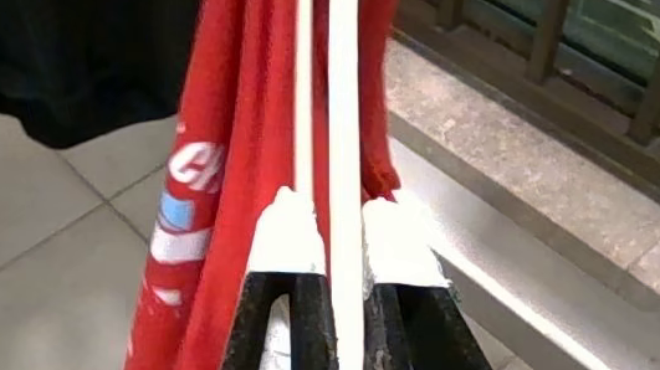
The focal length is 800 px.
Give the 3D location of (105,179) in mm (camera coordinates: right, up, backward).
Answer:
(-370, 10, -1303)

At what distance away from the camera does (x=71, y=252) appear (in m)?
1.19

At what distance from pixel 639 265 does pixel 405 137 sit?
302mm

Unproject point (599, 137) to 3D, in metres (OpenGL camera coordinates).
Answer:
(0.274, 0.048, -0.848)

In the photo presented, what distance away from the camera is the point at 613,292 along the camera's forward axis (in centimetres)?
84.1

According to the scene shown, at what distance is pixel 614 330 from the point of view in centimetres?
88.7

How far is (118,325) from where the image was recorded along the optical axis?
1.11 meters

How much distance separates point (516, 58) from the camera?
0.92 meters

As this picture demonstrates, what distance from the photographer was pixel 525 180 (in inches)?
34.35

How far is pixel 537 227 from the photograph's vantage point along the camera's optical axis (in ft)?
2.85

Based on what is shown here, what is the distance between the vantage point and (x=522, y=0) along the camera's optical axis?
3.040 feet

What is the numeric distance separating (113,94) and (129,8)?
0.09m

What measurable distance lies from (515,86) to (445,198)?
0.16 metres
